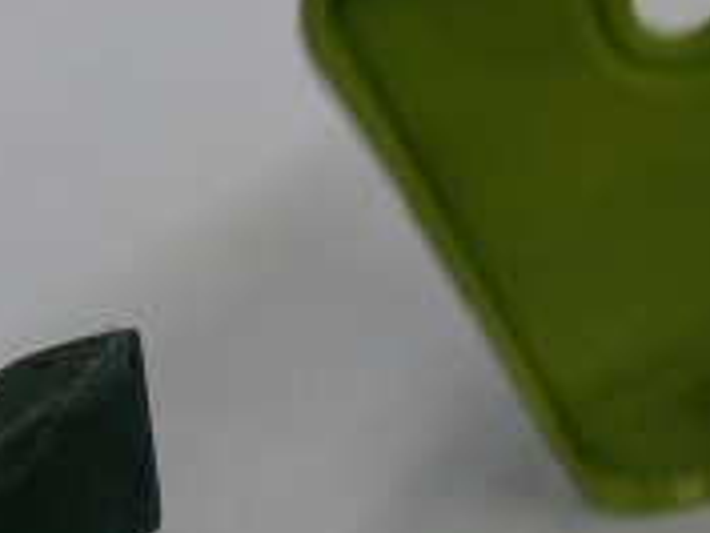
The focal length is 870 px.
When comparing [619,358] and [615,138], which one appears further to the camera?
[619,358]

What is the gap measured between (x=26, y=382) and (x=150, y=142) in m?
0.209

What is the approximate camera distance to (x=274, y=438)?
0.223 meters

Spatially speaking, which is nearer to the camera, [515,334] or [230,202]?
[515,334]

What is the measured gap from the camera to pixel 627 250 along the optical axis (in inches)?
5.91

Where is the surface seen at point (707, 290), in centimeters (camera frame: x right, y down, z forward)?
(6.6, 0.4, 15.4)

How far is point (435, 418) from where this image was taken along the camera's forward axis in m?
0.231

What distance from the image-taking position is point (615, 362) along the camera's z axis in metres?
0.167

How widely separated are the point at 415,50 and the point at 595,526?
0.142 meters

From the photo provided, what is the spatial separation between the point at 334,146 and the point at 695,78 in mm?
170

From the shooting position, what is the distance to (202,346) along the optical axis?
23.8cm

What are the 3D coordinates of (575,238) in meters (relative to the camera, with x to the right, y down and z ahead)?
(0.039, -0.005, 0.150)

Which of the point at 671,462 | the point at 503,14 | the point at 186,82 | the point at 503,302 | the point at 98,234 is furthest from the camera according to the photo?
the point at 186,82

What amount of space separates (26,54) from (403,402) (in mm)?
168

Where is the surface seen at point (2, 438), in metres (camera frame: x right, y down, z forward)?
(-0.026, 0.013, 0.071)

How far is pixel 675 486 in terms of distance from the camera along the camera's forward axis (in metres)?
0.187

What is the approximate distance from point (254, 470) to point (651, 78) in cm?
13.7

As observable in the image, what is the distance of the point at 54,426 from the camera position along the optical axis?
0.076 meters

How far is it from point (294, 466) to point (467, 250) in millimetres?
91

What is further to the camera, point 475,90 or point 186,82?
point 186,82

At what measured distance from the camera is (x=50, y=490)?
7.5cm

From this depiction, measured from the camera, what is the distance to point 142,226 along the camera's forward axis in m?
0.260

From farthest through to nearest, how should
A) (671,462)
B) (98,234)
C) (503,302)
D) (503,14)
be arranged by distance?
(98,234)
(671,462)
(503,302)
(503,14)
